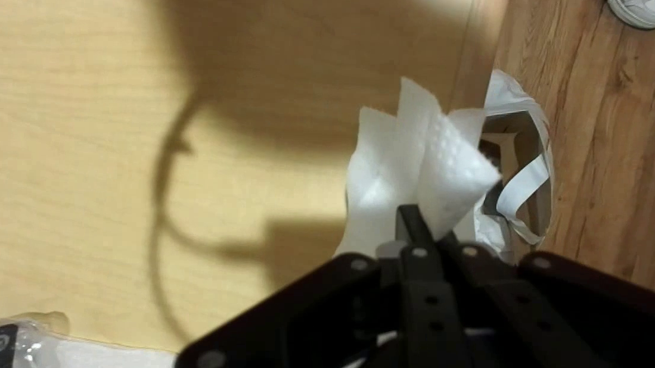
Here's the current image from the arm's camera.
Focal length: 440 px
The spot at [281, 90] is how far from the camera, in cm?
around 28.2 cm

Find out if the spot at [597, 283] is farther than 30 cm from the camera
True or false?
false

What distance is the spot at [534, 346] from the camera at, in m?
around 0.081 m

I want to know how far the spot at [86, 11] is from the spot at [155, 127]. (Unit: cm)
around 8.5 cm

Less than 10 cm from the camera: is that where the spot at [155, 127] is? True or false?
false

